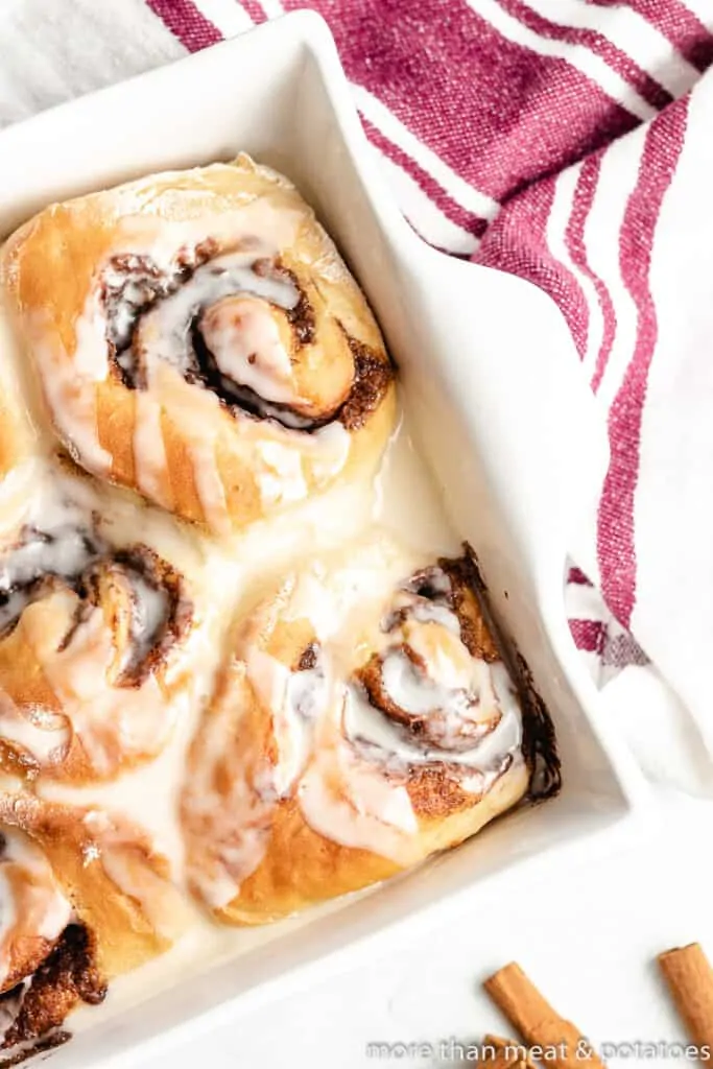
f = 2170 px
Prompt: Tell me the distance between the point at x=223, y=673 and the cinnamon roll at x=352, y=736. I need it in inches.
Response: About 1.2 in apart.

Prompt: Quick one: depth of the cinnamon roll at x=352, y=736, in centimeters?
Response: The camera is 47.3 cm from the cinnamon roll at x=352, y=736.

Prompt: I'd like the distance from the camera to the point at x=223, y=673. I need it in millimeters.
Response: Depth: 475 mm.

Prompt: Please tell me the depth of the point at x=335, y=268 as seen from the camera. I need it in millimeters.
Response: About 488 mm.

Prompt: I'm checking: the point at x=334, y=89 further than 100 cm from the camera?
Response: No

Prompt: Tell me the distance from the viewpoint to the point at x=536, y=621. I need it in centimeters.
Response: 47.2 cm or so.

